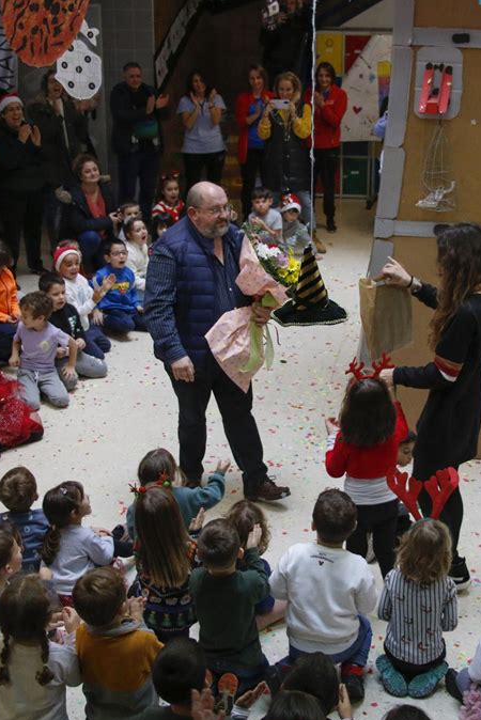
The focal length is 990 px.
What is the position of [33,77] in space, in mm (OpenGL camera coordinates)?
(-2142, 2928, -10247)

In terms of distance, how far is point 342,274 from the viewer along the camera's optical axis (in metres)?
9.25

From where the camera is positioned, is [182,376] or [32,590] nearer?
[32,590]

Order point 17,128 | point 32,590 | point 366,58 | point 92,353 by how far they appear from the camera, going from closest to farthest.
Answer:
point 32,590
point 92,353
point 17,128
point 366,58

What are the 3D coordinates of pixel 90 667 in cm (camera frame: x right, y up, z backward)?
(-50, -103, -331)

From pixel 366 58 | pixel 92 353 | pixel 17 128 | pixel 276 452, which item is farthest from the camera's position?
pixel 366 58

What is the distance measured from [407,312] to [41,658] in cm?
256

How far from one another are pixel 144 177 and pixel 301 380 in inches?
161

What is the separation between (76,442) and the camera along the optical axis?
6035mm

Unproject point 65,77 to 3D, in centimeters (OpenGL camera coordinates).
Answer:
(-121, 196, -685)

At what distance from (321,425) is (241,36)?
24.8ft

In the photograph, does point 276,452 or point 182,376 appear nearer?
point 182,376

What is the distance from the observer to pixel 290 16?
10494 mm

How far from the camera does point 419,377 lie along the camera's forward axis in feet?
13.7

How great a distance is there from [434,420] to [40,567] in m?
1.83

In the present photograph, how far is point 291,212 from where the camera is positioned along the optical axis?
9.46 m

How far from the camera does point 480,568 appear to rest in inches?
187

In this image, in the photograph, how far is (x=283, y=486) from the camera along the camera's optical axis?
18.0ft

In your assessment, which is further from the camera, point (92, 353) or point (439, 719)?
point (92, 353)

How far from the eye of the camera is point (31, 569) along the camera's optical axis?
432 cm

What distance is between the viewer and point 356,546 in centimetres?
432

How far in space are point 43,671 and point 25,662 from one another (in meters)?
0.07

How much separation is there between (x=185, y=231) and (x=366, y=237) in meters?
5.89
